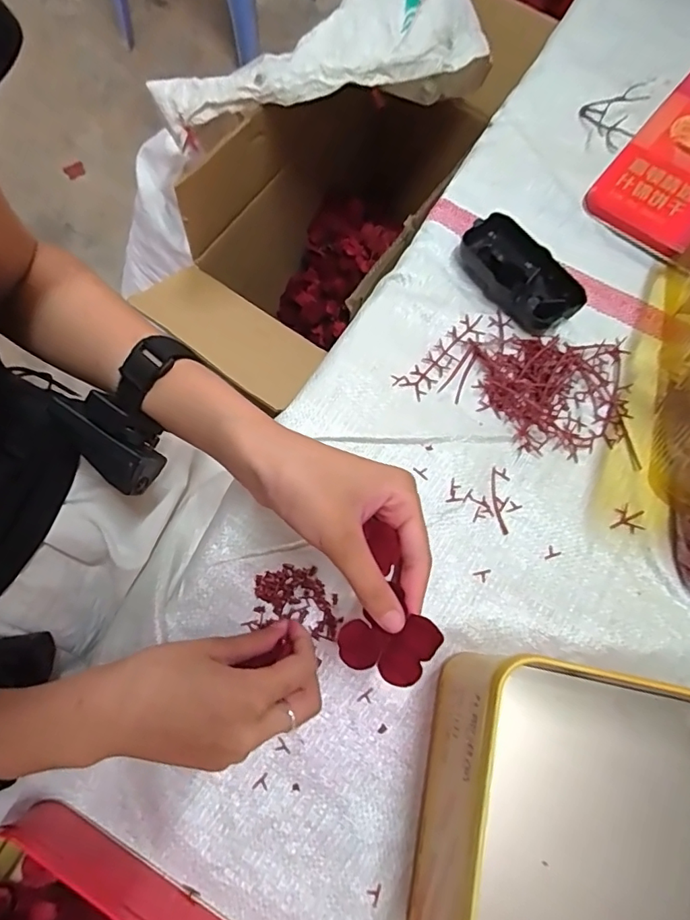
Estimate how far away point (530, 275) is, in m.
0.412
